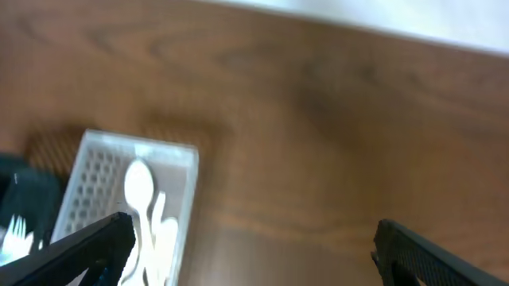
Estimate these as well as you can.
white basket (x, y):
(96, 159)
